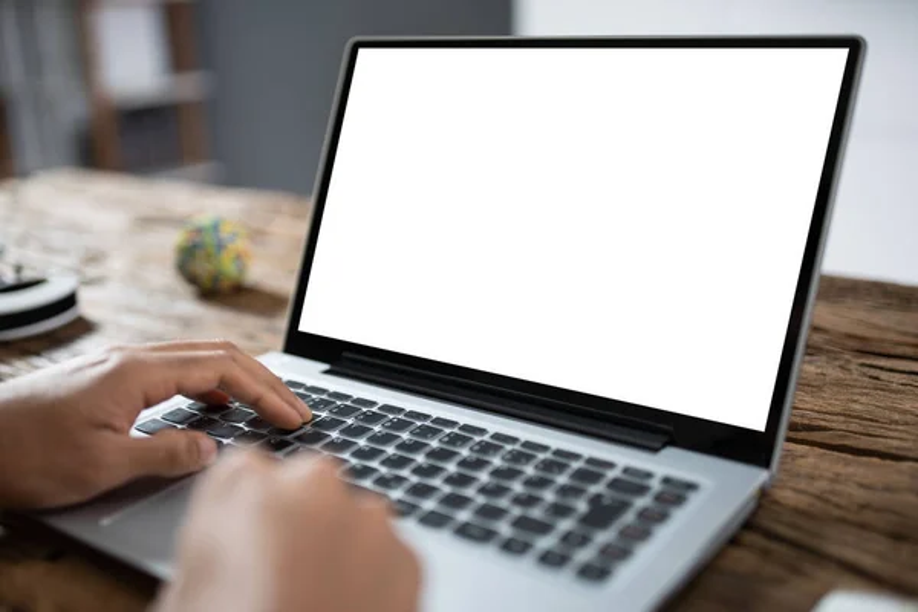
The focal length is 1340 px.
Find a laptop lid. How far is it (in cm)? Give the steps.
Position in the image: (579, 230)
Edge pixels: (308, 239), (826, 225)
Size in the image = sqrt((826 - 308)^2 + (239 - 225)^2) = 518 px
True size ≈ 33.0 cm
Depth = focal length * true size / size in the image = 1340 * 33.0 / 518 = 85.4 cm
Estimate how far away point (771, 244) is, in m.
0.79
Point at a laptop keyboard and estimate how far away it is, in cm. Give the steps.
Position in the image: (467, 476)
Edge pixels: (136, 426), (664, 522)
Size in the image = sqrt((664 - 136)^2 + (522 - 426)^2) = 537 px
True size ≈ 30.2 cm
Depth = focal length * true size / size in the image = 1340 * 30.2 / 537 = 75.4 cm
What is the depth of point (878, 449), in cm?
83.6
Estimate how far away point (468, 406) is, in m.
0.86
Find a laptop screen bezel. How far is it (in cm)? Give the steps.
Position in the image: (615, 409)
Edge pixels: (308, 239), (817, 262)
Size in the image = sqrt((817 - 308)^2 + (262 - 239)^2) = 510 px
True size ≈ 29.6 cm
Depth = focal length * true size / size in the image = 1340 * 29.6 / 510 = 77.8 cm
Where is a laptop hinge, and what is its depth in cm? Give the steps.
Position in the image: (504, 401)
Edge pixels: (332, 364), (669, 441)
Size in the image = sqrt((669 - 332)^2 + (441 - 364)^2) = 346 px
True size ≈ 22.0 cm
Depth = focal length * true size / size in the image = 1340 * 22.0 / 346 = 85.2 cm
